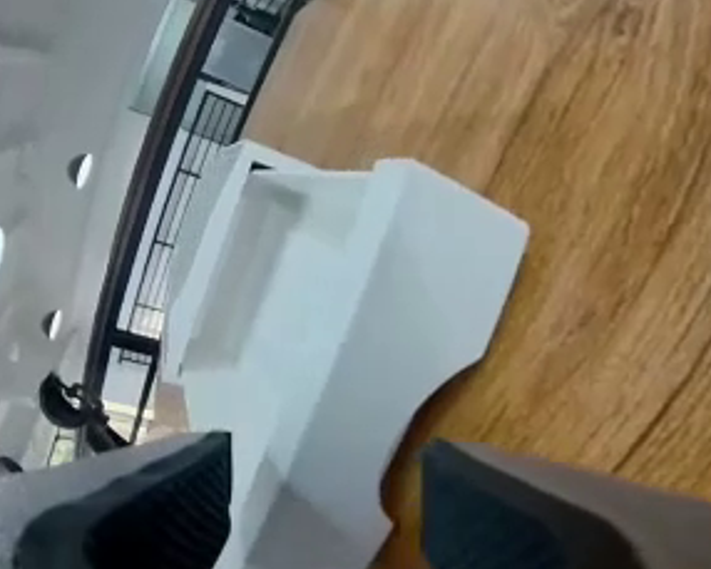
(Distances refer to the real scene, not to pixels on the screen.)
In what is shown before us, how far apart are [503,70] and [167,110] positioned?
1.039m

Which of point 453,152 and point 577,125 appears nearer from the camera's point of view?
point 577,125

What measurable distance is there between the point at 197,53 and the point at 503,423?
1.134 metres

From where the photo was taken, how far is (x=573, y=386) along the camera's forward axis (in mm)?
113

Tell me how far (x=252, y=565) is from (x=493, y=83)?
248 millimetres

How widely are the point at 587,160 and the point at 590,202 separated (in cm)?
1.8

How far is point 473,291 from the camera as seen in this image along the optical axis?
134 millimetres

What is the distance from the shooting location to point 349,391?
126 millimetres

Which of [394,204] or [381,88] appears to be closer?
[394,204]

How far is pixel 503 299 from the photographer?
0.457 ft

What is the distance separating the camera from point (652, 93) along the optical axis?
106 mm

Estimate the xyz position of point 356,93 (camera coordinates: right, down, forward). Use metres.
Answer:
(0.004, -0.183, 0.335)

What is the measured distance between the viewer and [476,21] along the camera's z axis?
0.203m

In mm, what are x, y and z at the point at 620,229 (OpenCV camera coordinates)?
(87, -17, 111)

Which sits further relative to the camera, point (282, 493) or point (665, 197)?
point (282, 493)

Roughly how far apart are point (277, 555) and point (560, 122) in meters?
0.206

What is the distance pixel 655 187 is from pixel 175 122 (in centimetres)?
114.3

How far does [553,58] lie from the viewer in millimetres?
147

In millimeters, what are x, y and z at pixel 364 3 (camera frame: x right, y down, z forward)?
(18, -350, 401)

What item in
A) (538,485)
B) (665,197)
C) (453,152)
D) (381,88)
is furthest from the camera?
(381,88)

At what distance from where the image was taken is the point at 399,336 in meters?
0.128

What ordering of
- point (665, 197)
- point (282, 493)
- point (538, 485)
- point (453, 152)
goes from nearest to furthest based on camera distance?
point (538, 485), point (665, 197), point (282, 493), point (453, 152)

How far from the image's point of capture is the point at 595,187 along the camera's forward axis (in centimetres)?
12.2
